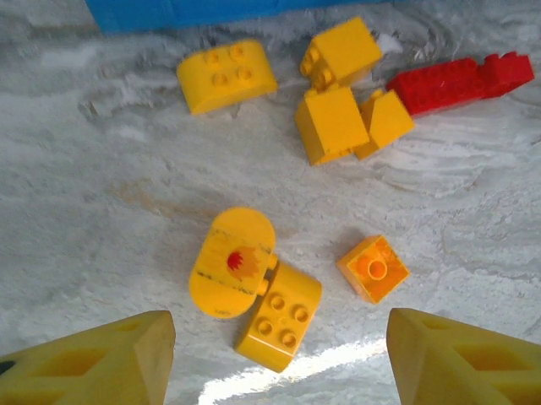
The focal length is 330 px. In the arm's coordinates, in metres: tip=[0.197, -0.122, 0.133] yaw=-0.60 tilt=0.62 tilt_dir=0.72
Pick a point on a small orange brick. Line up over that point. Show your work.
Small orange brick: at (372, 268)
Where the gripper would land: (250, 290)
Gap right in the image ~ 0.081 m
Gap up in the image ~ 0.011 m
Image right, in the arm's axes = (cos(yaw), sin(yaw)) = (cos(-0.60), sin(-0.60)) = (0.825, -0.565)
Image up, in the arm's axes = (-sin(yaw), cos(yaw)) = (0.565, 0.825)
Move = gap right * image right + gap up * image up = 0.081 * (0.825, -0.565) + 0.011 * (0.565, 0.825) = (0.073, -0.037) m
Target = tip + move = (0.197, -0.122) + (0.073, -0.037) = (0.270, -0.159) m
Length of the move = sqrt(0.073**2 + (-0.037)**2) = 0.082 m
Lined up before the move (within 0.02 m)? 0.082 >= 0.02, so no
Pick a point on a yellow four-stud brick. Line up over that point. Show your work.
Yellow four-stud brick: at (279, 315)
Where the gripper would land: (250, 290)
Gap right in the image ~ 0.019 m
Gap up in the image ~ -0.015 m
Image right, in the arm's axes = (cos(yaw), sin(yaw)) = (cos(-0.60), sin(-0.60)) = (0.825, -0.565)
Image up, in the arm's axes = (-sin(yaw), cos(yaw)) = (0.565, 0.825)
Move = gap right * image right + gap up * image up = 0.019 * (0.825, -0.565) + (-0.015) * (0.565, 0.825) = (0.007, -0.023) m
Target = tip + move = (0.197, -0.122) + (0.007, -0.023) = (0.204, -0.145) m
Length of the move = sqrt(0.007**2 + (-0.023)**2) = 0.024 m
Lined up before the move (within 0.02 m)? 0.024 >= 0.02, so no
